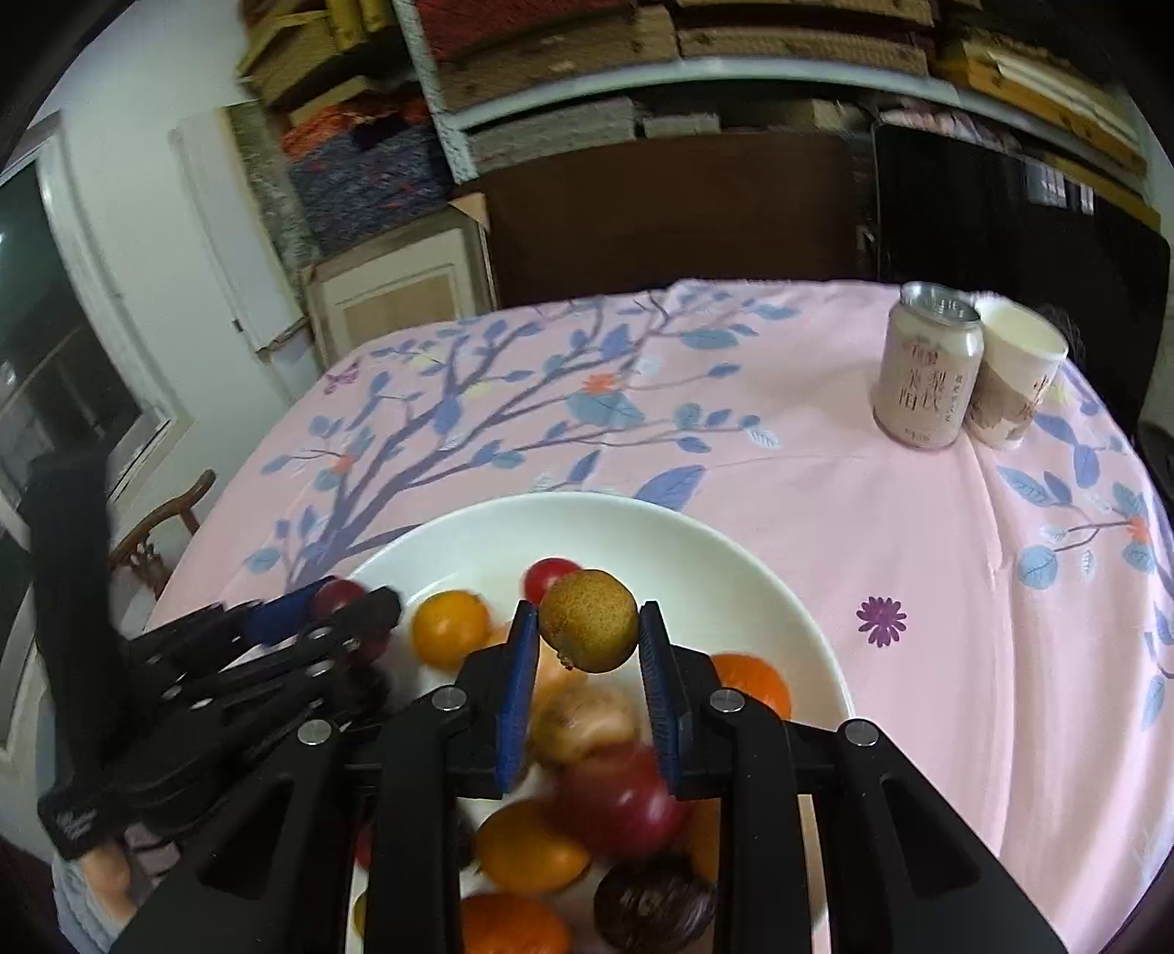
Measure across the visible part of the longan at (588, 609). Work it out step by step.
Actual size: about 2.8 cm
Opposite edges: (588, 569), (588, 673)
Size in the image = 673 - 569 = 104 px
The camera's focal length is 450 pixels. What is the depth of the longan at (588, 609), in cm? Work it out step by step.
Distance = focal length * actual size / size in the image = 450 * 2.8 / 104 = 12.1 cm
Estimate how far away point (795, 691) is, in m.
0.14
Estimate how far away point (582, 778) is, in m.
0.11
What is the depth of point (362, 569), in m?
0.21
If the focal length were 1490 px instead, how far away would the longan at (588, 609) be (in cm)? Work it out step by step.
Distance = focal length * actual size / size in the image = 1490 * 2.8 / 104 = 40.1 cm
